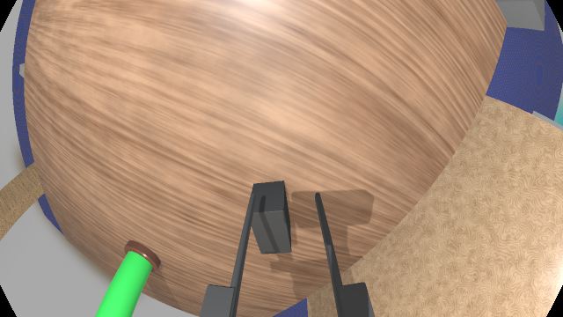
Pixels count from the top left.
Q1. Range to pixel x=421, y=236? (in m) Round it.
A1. 0.44m

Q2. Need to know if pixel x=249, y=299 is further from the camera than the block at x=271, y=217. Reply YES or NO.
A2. YES

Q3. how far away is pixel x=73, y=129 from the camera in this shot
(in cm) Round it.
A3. 18cm

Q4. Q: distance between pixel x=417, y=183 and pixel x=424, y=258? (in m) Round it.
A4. 0.39m

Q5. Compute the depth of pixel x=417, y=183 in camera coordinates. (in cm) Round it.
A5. 22cm

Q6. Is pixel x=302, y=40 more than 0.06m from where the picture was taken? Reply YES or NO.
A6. YES

